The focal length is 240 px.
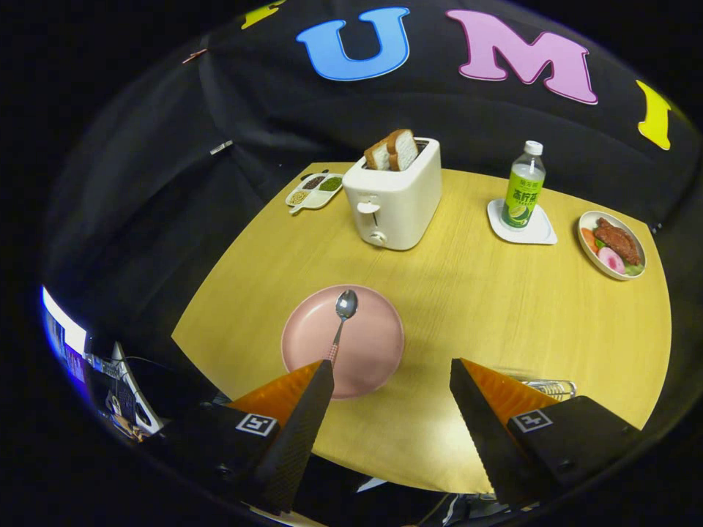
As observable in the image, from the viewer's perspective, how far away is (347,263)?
18.39 inches

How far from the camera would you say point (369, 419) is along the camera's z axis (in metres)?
0.268

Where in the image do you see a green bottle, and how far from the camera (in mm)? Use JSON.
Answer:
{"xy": [523, 187], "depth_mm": 312}

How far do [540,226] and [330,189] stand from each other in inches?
21.33

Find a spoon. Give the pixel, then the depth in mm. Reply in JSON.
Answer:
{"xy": [343, 315], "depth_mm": 384}

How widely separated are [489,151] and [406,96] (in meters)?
0.286

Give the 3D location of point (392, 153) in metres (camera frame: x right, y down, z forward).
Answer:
(0.061, -0.213, 0.359)

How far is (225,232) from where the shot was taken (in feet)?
3.186

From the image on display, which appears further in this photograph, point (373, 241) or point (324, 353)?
point (373, 241)

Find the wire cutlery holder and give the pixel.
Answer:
(550, 386)

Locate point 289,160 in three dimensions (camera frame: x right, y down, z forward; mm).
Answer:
(-273, -484, 893)

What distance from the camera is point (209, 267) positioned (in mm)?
950

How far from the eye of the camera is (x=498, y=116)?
0.406m

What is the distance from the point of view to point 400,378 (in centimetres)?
29.8

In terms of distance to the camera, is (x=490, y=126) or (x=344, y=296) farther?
(x=490, y=126)

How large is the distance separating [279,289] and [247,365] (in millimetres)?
185

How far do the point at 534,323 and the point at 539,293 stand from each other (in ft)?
0.223

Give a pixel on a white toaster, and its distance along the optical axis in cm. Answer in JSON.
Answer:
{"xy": [395, 197], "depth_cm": 34.4}

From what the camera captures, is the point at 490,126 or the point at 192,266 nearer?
the point at 490,126

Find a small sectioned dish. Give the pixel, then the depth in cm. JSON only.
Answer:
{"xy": [314, 192], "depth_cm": 66.1}

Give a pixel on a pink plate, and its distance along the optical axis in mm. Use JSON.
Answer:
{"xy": [373, 351], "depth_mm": 332}

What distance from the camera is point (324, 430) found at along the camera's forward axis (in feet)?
0.890

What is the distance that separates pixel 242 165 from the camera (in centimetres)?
89.0
